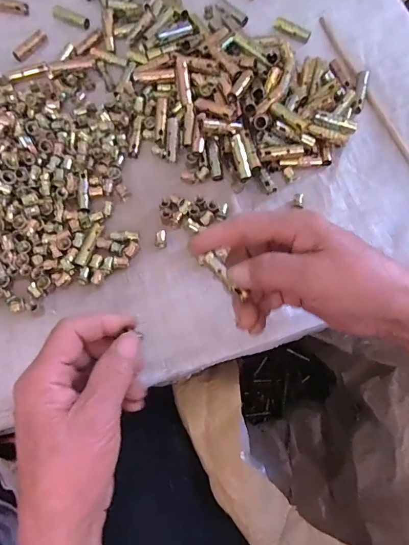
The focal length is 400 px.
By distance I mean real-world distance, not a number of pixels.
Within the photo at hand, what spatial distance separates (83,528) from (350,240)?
228 mm

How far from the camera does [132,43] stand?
0.427 m

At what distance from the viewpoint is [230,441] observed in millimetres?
305

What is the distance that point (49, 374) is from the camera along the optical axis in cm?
22.8

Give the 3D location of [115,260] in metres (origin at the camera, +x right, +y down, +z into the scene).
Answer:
(-0.077, -0.011, 0.347)

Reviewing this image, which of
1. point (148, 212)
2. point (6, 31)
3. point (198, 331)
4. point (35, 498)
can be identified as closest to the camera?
point (35, 498)

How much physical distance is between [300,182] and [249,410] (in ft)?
0.965

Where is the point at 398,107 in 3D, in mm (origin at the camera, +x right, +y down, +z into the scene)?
(190, -162, 389)

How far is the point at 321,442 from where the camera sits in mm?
551

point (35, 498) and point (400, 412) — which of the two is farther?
point (400, 412)

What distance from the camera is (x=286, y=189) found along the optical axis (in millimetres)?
371

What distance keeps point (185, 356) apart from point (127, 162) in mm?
193

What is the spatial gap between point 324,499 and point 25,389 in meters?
0.457

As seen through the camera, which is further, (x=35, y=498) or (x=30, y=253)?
(x=30, y=253)

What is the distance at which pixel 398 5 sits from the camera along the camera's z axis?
1.452 ft

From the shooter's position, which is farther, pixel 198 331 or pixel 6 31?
pixel 6 31

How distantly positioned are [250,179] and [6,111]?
23.7 cm

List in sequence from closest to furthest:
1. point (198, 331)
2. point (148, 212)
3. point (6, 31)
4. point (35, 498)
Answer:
1. point (35, 498)
2. point (198, 331)
3. point (148, 212)
4. point (6, 31)

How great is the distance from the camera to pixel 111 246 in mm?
352

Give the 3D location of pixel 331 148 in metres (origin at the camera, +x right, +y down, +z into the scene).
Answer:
(0.120, -0.117, 0.375)

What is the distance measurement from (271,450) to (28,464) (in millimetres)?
362

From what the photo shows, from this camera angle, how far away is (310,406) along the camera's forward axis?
55.7 centimetres

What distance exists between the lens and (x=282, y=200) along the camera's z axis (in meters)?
0.367
